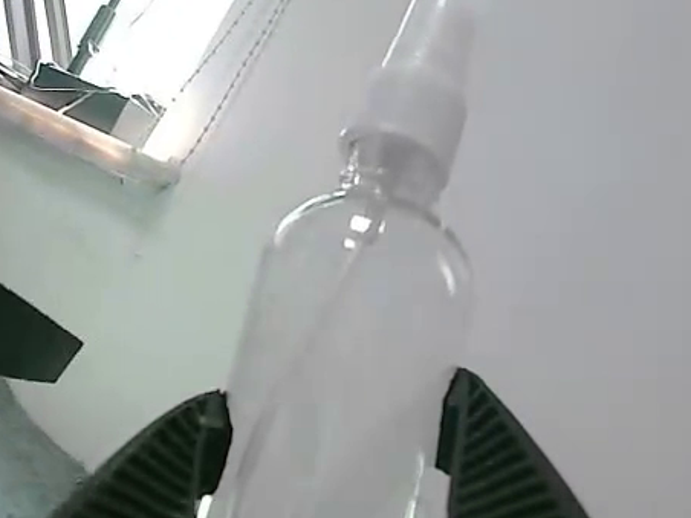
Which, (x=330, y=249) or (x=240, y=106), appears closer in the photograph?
(x=330, y=249)

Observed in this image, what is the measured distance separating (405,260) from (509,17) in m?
0.541

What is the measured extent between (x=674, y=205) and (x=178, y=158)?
17.93 inches

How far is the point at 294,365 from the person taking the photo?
12.6 centimetres

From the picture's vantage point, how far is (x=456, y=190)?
0.567 m

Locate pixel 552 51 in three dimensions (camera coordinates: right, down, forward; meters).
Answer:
(0.174, -0.175, 0.580)

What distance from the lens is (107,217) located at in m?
0.716

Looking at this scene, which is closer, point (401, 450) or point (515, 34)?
point (401, 450)

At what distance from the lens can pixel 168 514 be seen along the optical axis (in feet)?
0.310

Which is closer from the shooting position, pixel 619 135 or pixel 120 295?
pixel 619 135

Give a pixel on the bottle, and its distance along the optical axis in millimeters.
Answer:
(355, 333), 125 millimeters

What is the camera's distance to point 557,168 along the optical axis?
21.41 inches

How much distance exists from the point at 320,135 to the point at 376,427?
21.01 inches

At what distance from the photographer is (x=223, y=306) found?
2.029 ft

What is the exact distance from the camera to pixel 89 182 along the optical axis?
740 millimetres

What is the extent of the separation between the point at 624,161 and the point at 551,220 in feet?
0.235

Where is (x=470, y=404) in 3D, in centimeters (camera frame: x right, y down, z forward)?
(2.1, 2.5, 11.9)

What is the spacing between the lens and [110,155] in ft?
2.237
